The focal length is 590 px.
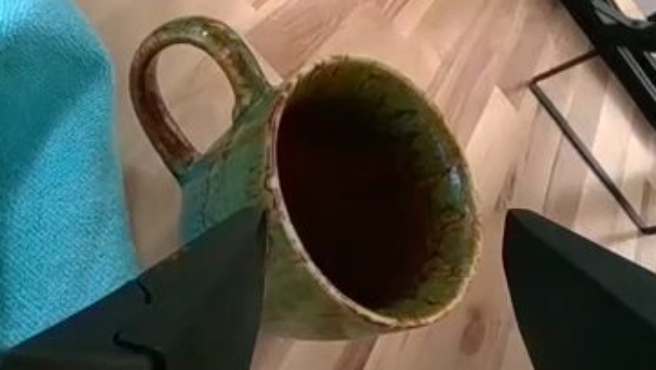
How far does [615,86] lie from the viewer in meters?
0.645

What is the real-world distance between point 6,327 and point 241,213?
155 millimetres

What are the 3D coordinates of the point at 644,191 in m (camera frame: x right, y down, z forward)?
(0.336, 0.006, 0.615)

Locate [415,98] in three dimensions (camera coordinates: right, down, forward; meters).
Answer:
(0.036, -0.036, 0.239)

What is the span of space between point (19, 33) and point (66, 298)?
0.100 m

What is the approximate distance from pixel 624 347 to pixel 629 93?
27.01 inches

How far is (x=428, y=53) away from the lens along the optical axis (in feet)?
1.463

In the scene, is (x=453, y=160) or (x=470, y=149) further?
(x=470, y=149)

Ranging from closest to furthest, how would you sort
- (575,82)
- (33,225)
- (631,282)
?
(631,282) → (33,225) → (575,82)

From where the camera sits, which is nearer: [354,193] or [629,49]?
[354,193]

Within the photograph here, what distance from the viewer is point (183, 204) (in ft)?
0.815

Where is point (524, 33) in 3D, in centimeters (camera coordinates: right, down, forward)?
(19.0, -14.6, 55.0)

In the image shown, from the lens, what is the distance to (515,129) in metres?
0.491

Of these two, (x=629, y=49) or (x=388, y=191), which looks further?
(x=629, y=49)

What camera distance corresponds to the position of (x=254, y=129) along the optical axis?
0.653 feet

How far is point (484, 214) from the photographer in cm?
43.4

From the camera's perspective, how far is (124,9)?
294 millimetres

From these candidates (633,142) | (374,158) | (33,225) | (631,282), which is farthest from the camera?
(633,142)

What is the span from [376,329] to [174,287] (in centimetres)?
13.2

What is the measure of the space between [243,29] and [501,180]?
9.30 inches

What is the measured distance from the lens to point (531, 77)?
0.534 meters

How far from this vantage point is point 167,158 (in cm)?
25.4

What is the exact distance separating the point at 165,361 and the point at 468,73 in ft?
1.452
